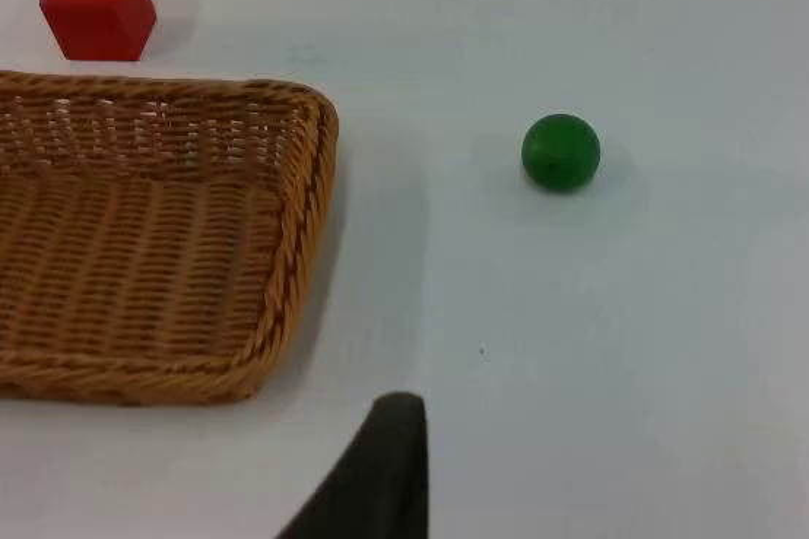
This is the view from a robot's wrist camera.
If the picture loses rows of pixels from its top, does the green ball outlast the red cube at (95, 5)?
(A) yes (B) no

A

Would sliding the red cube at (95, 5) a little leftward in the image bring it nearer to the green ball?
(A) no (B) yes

A

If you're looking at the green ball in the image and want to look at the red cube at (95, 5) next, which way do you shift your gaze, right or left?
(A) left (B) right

A

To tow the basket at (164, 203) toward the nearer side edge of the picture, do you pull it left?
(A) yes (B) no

A

